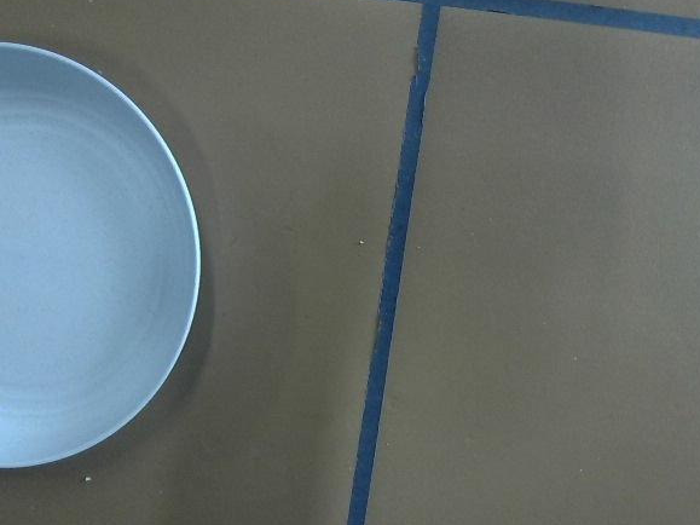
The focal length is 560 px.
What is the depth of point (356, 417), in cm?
32.2
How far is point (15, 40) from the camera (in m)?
0.318
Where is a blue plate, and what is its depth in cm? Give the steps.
Position in the image: (100, 236)
Edges: (99, 76), (99, 440)
Size in pixels = 440 - 76 = 364 px
Physical size ≈ 19.4 cm
Depth = focal length × physical size / size in pixels = 560 × 19.4 / 364 = 29.8 cm
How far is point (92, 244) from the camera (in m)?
0.317
